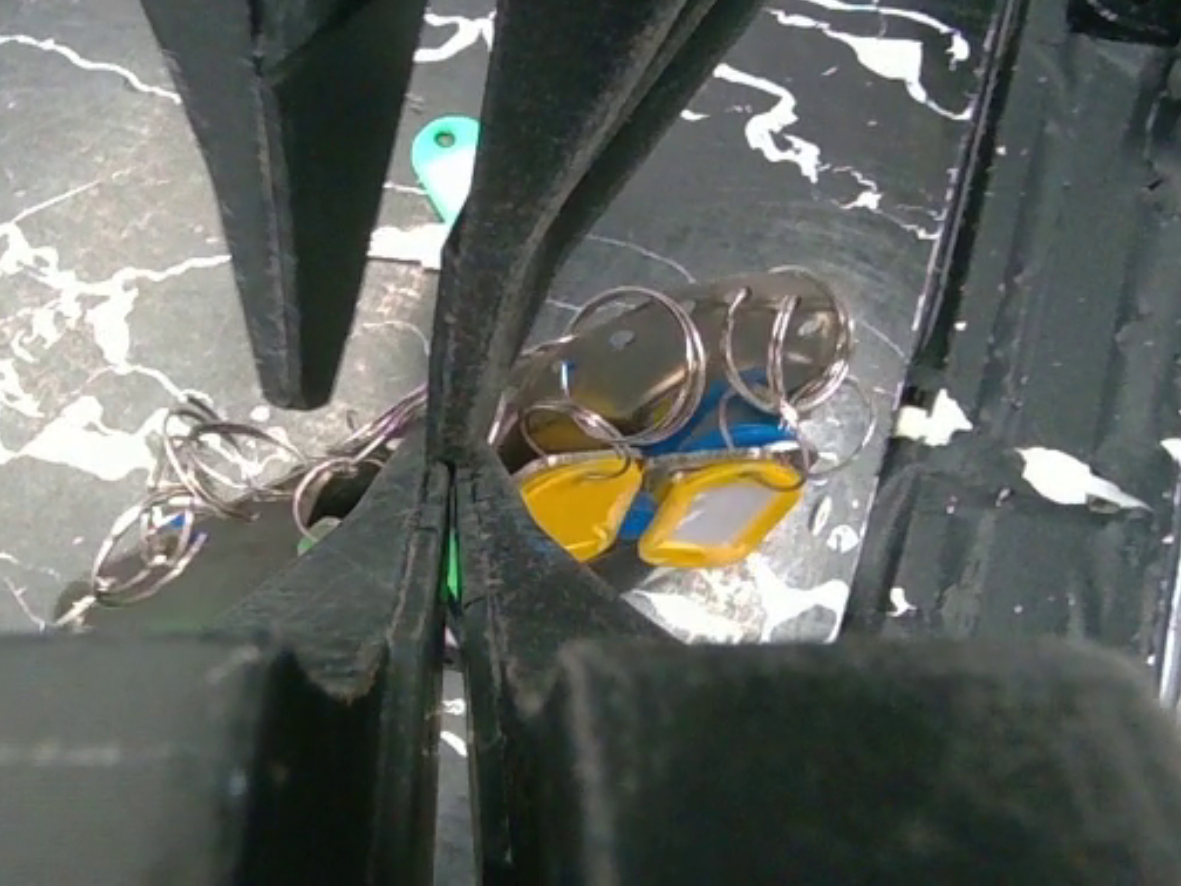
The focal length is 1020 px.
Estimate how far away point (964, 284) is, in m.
0.262
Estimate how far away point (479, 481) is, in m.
0.119
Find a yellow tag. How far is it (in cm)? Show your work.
Location: (722, 500)
Endpoints: (657, 513), (786, 513)
Apparent span = 786 - 657 = 129 px
Actual span: about 2.2 cm
Distance from the camera = focal length * actual span / apparent span = 1020 * 2.2 / 129 = 17.4 cm
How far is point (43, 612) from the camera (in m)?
0.232
